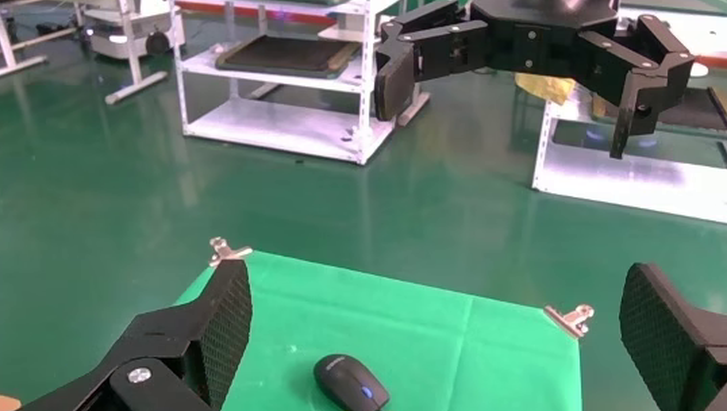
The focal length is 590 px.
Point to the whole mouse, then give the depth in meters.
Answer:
(352, 385), 0.680 meters

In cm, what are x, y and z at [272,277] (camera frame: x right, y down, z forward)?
(-13.7, 11.1, 90.2)

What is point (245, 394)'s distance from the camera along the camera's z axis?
704 millimetres

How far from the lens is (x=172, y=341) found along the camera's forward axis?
0.12 metres

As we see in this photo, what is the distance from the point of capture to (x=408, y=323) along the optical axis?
2.686 ft

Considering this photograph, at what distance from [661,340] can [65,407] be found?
12.3cm

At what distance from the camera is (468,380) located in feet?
2.39

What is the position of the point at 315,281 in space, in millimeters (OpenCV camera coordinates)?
(-71, 117, 894)

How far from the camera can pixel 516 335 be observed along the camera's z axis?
80.1cm

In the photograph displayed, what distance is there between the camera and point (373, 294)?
87.2cm

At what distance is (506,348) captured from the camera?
78.0 cm

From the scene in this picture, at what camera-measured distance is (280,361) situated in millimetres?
751
